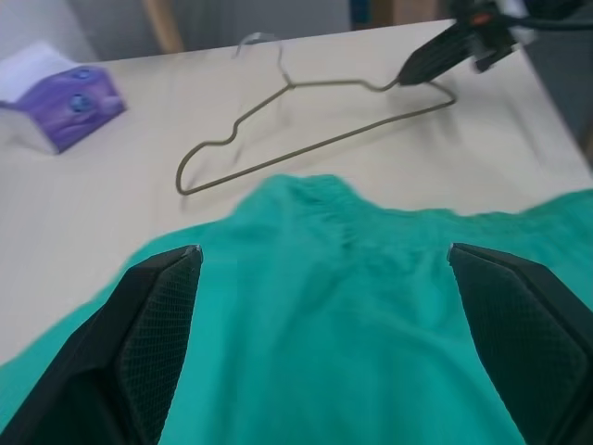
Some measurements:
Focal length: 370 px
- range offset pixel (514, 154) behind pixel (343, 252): 3.0 in
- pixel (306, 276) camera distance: 8.5 in
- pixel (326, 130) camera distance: 14.6 in
